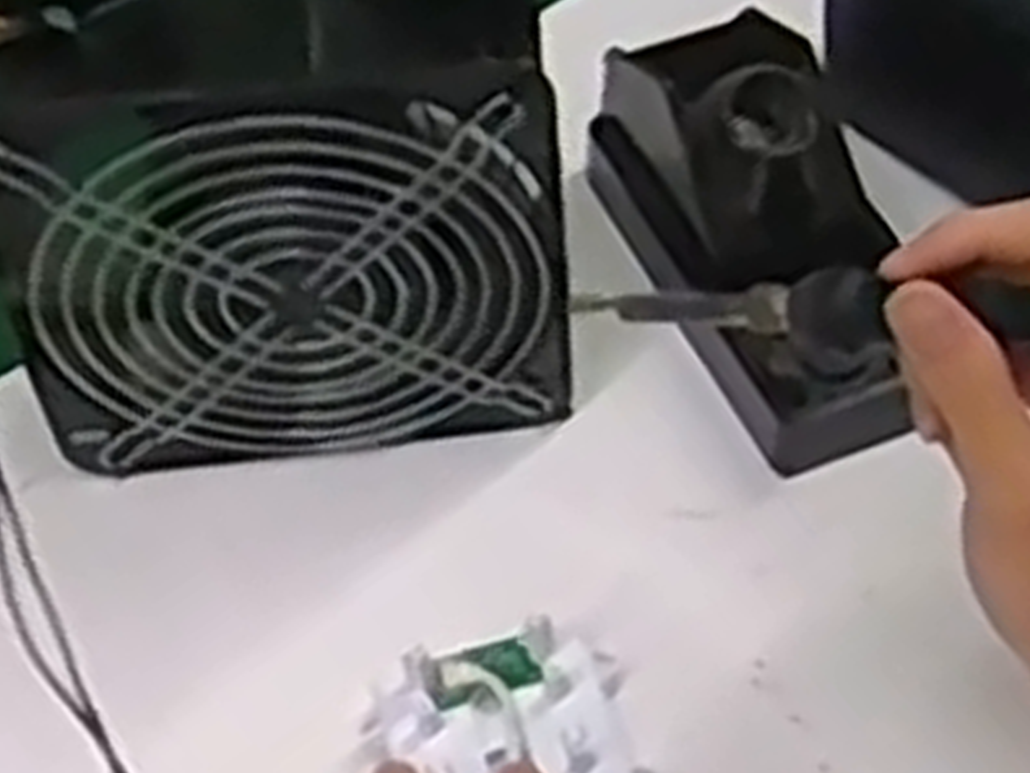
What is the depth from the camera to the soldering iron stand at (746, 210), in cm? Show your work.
Opposite edges: (669, 38), (846, 455)
True span across the line of sight: about 14.6 cm
Apparent span = sqrt((846 - 669)^2 + (455 - 38)^2) = 453 px
Focal length: about 1930 px
Distance from the camera = focal length * true span / apparent span = 1930 * 14.6 / 453 = 62.2 cm
